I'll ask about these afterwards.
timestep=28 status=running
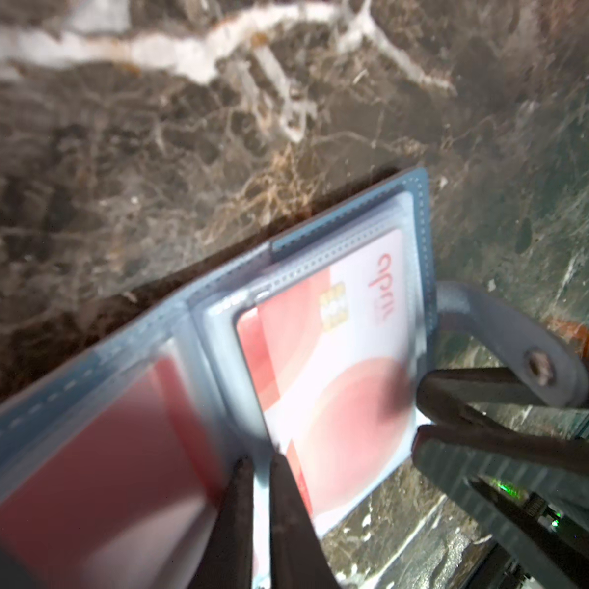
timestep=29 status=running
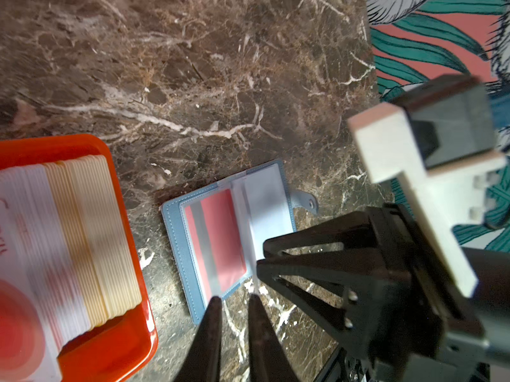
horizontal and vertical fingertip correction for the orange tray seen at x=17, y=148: Left 4.0 in / up 2.2 in.
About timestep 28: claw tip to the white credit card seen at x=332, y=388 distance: 1.3 in.
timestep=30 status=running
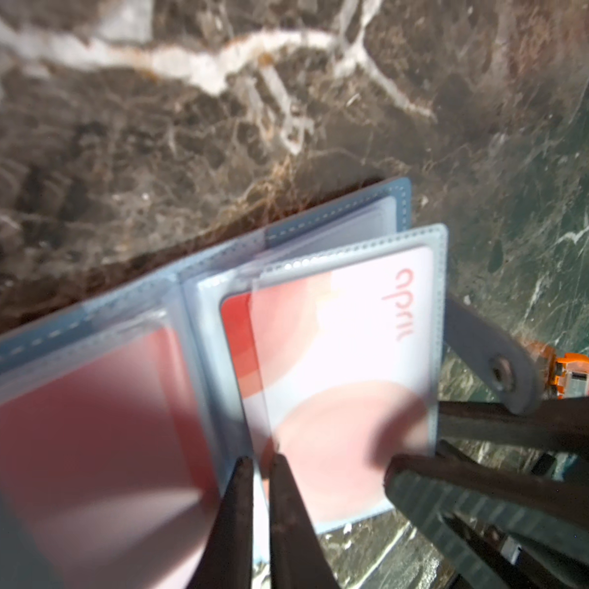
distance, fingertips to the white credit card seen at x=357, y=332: 1.9 in.
